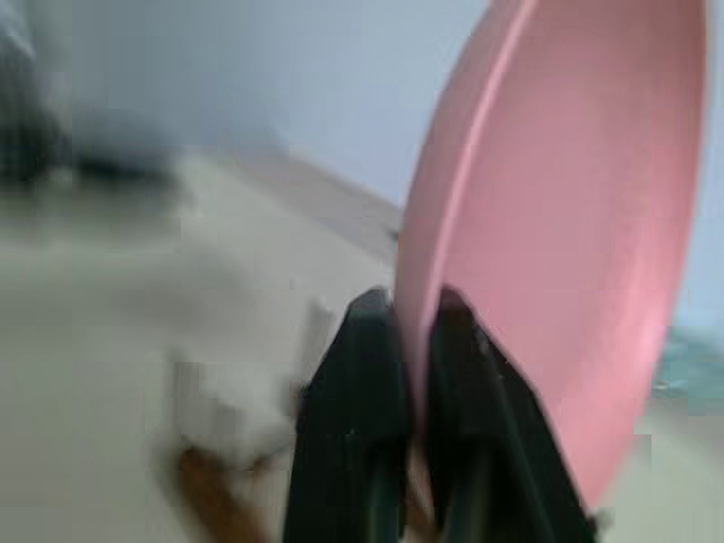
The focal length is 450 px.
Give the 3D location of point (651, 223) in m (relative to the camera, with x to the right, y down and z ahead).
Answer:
(0.123, -0.020, 0.184)

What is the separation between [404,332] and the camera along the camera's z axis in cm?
7.2

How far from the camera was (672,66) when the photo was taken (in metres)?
0.152

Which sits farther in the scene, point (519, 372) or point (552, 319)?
point (552, 319)

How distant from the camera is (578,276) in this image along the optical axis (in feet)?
0.562

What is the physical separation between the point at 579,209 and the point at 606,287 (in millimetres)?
44

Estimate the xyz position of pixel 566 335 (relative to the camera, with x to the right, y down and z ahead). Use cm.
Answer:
(8.1, 2.5, 17.2)

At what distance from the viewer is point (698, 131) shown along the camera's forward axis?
0.167 m

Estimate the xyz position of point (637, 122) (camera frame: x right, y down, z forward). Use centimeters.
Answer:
(10.2, -5.4, 16.1)

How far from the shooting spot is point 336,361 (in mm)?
67

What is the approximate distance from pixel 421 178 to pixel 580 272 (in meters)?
0.124

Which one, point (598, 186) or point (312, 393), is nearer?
point (312, 393)

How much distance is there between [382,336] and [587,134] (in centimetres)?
11.9

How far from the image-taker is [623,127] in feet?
0.520

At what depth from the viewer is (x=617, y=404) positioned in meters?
0.183

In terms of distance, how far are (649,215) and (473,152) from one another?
0.157 meters

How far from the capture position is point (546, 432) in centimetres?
6.4

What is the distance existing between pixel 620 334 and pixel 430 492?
6.19 inches

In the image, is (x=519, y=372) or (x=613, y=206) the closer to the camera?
(x=519, y=372)

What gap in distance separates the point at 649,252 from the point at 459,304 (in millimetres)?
156

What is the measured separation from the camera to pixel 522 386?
67mm
